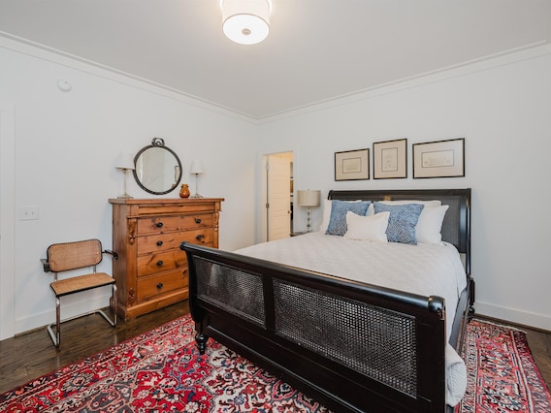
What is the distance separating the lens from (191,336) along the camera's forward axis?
2.41m

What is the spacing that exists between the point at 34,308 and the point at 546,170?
16.7 ft

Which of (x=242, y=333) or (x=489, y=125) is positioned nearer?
(x=242, y=333)

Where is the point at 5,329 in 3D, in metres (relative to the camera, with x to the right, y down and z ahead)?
(-2.43, 1.10, 2.37)

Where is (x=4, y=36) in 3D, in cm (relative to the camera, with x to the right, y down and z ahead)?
(-241, -151, 235)

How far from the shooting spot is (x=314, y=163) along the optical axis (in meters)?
4.20

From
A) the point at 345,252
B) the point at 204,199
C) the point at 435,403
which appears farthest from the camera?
the point at 204,199

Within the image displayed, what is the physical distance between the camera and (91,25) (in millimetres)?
2234

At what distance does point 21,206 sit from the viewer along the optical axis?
8.18 feet

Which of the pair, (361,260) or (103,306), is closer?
(361,260)

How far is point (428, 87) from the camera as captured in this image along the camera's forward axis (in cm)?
317

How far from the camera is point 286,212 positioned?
5.60 meters

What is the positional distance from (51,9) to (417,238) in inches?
147

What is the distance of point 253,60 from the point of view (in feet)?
9.20

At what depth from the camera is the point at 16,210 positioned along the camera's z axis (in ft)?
8.07

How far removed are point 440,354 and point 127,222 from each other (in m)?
2.80

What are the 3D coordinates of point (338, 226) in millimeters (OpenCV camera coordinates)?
(730, 232, 3121)

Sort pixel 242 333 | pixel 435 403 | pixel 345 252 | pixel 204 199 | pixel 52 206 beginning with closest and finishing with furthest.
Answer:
pixel 435 403
pixel 242 333
pixel 345 252
pixel 52 206
pixel 204 199

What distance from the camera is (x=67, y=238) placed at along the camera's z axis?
2.78 meters

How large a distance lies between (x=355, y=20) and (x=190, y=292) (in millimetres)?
2584

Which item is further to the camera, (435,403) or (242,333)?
(242,333)

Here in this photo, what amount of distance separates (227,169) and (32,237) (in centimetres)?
262

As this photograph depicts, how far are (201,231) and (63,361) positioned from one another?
179cm
